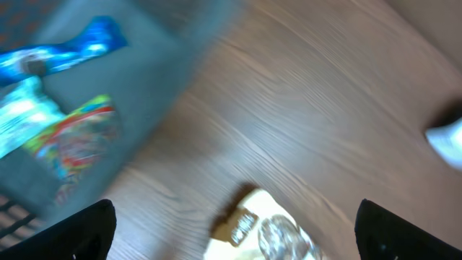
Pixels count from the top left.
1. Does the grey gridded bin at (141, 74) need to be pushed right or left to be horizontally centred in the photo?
right
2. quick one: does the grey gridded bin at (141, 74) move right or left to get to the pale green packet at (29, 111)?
left
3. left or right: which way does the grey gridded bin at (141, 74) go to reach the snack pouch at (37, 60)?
left
